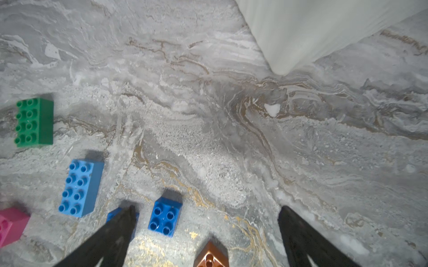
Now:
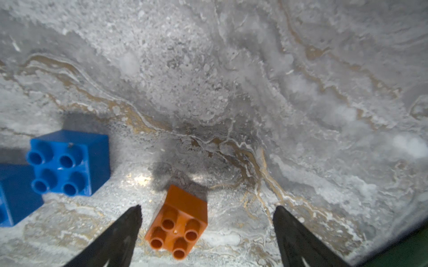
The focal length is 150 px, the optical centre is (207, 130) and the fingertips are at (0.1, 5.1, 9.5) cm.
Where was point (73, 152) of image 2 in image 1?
[173, 211]
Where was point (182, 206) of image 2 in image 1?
[216, 255]
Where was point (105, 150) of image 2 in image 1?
[180, 212]
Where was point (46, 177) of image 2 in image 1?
[156, 222]
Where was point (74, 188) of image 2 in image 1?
[168, 231]
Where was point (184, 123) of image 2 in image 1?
[222, 205]
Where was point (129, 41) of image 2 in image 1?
[204, 162]
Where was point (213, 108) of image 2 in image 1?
[238, 199]
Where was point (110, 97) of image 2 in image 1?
[189, 185]
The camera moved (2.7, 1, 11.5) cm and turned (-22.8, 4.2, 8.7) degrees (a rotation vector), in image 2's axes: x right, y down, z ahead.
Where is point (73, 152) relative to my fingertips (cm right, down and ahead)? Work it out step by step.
Same point in image 1: (173, 211)
Lens distortion: small
Without the rotation = (173, 211) rotated by (22.8, -4.2, -8.7) degrees = (173, 150)
Shift in x = 173 − 73 = 100 px
Pixels from centre = 173 − 207 = -34 px
Depth = (focal length × move right − pixels from centre × move ahead) / shift = (150 × 2.7 − (-34) × 11.5) / 100 = (405 − (-391)) / 100 = 796 / 100 = 8.0 cm
Right of the camera = (x − centre x) × depth / focal length = (73 − 207) × 8.0 / 150 = -7.1 cm
Down from the camera = (y − centre y) × depth / focal length = (152 − 130) × 8.0 / 150 = 1.2 cm
From the fingertips = (right, down, depth) − fingertips = (-7.1, 1.2, 8.0) − (0.1, 5.1, 9.5) = (-7.2, -3.9, -1.5) cm
Between the fingers? no
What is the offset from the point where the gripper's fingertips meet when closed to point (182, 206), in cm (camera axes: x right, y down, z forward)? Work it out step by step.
Same point in image 1: (216, 255)
Lens distortion: small
Without the rotation = (216, 255) rotated by (22.8, -4.2, -8.7) degrees = (215, 174)
Shift in x = 215 − 182 = 33 px
Pixels from centre = 215 − 207 = 8 px
Depth = (focal length × move right − pixels from centre × move ahead) / shift = (150 × 2.7 − 8 × 11.5) / 33 = (405 − 92) / 33 = 313 / 33 = 9.5 cm
Right of the camera ≈ -1.6 cm
Down from the camera ≈ 4.5 cm
From the fingertips = (right, down, depth) − fingertips = (-1.6, 4.5, 9.5) − (0.1, 5.1, 9.5) = (-1.7, -0.6, 0.0) cm
Between the fingers? yes
